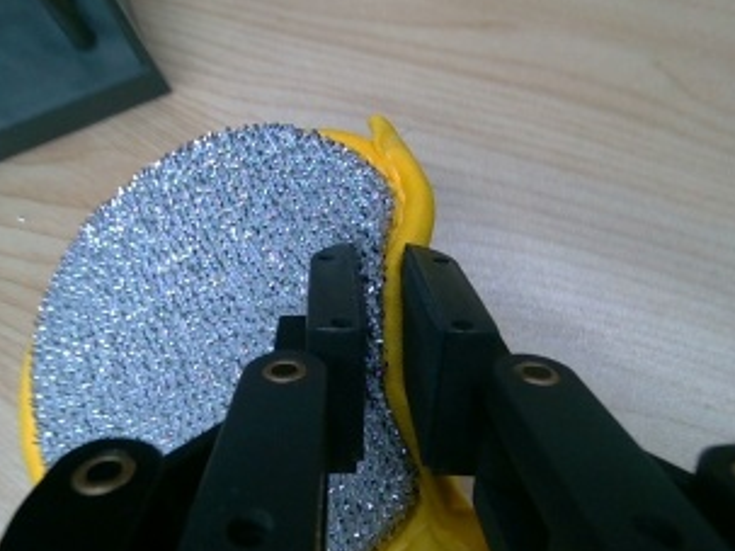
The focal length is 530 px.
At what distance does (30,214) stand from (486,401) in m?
0.167

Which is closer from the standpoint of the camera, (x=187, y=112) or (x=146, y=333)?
(x=146, y=333)

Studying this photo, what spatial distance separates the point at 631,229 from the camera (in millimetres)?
148

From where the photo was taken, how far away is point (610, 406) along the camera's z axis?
13.3 cm

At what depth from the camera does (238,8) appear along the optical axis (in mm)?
195

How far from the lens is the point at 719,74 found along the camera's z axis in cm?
16.3

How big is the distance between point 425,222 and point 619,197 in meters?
0.064

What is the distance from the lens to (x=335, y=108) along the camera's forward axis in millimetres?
174

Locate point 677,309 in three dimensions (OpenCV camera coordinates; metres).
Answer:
(0.079, 0.009, 0.140)

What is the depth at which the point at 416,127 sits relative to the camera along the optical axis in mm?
167

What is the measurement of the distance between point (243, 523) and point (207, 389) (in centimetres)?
6.0

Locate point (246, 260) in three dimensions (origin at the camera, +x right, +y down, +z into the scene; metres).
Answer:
(-0.028, -0.003, 0.118)

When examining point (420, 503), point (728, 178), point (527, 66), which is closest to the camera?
point (420, 503)

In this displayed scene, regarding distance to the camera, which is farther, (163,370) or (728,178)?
(728,178)

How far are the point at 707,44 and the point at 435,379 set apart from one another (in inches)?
6.08

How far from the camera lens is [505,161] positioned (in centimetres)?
16.0

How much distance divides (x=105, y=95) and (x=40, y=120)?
2.4 cm

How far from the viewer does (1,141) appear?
0.175 m

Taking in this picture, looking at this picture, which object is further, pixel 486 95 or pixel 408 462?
pixel 486 95

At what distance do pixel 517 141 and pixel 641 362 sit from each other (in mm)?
71

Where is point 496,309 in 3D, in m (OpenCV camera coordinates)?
(0.034, 0.009, 0.145)

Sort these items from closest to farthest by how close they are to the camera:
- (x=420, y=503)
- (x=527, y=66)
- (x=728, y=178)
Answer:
(x=420, y=503), (x=728, y=178), (x=527, y=66)

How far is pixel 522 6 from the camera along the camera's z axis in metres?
0.180
